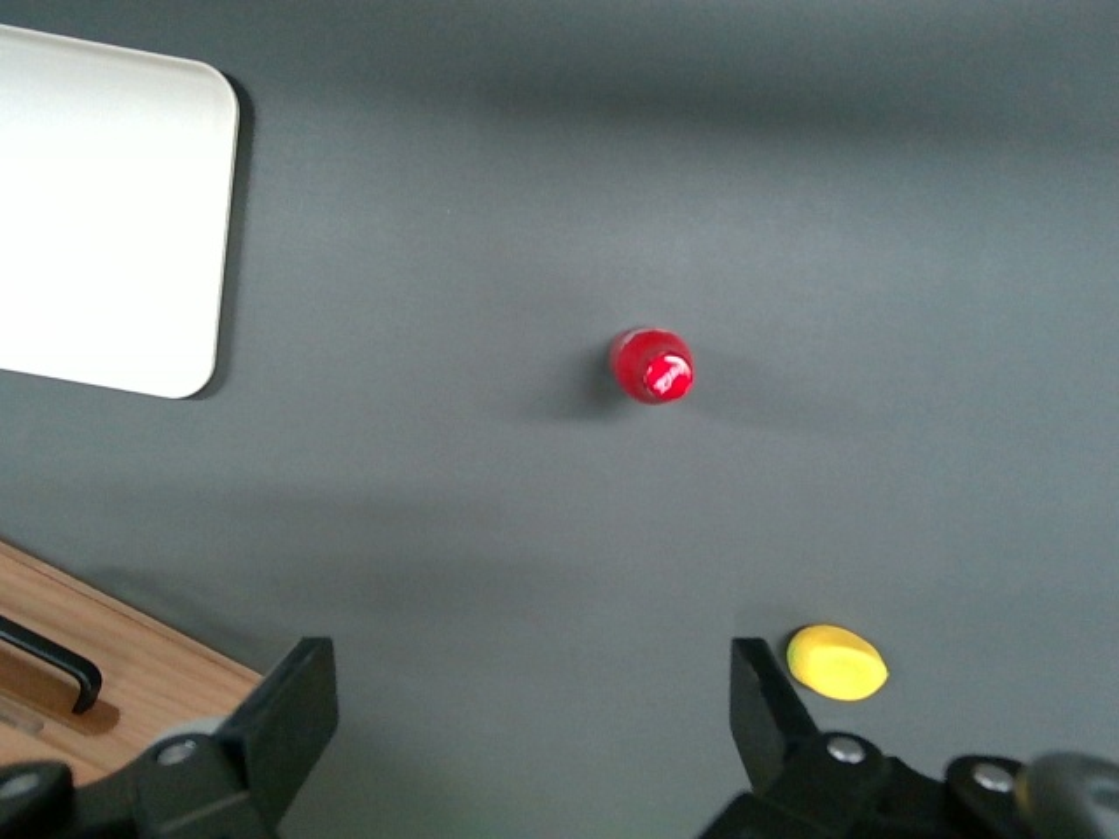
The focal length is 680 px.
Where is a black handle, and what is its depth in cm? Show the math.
Location: (51, 651)
Edge pixels: (18, 622), (96, 700)
Span in pixels = √((96 − 18)² + (700 − 622)²) = 110 px
Physical span ≈ 8.1 cm
Depth = focal length × physical span / span in pixels = 680 × 8.1 / 110 = 50.1 cm
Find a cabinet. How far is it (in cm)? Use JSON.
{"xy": [123, 673], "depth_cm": 53.3}
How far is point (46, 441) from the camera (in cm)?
58.2
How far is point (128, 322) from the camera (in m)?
0.566
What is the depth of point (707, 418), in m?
0.580
